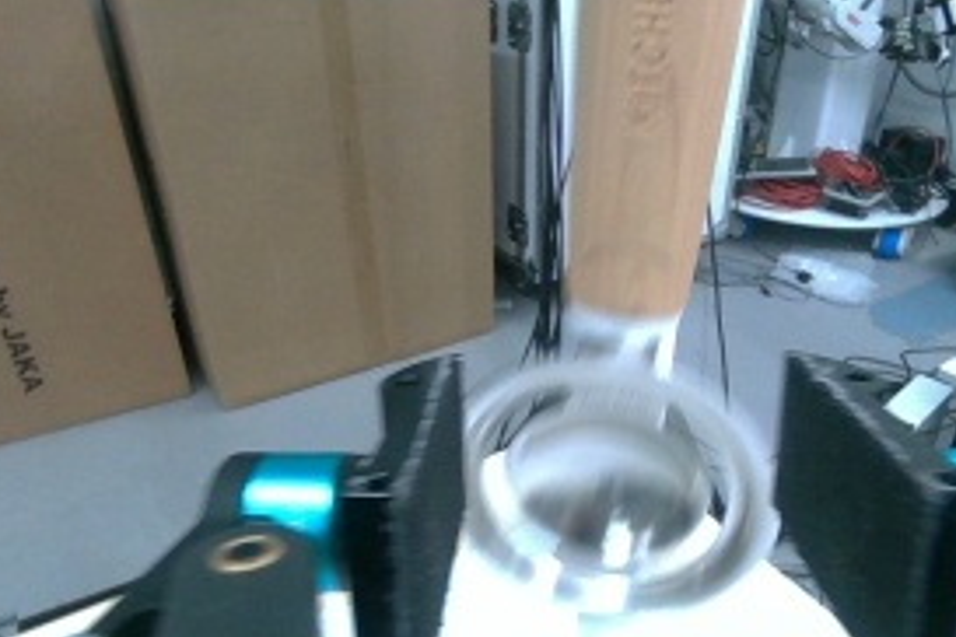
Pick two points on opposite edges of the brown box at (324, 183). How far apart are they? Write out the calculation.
True size ~ 72.7 cm
Endpoints: (159, 187), (488, 181)
Size in pixels = sqrt((488 - 159)**2 + (187 - 181)**2) = 329 px
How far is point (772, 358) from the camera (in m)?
2.014
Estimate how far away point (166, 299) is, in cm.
163.4
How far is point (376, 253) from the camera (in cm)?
176.7
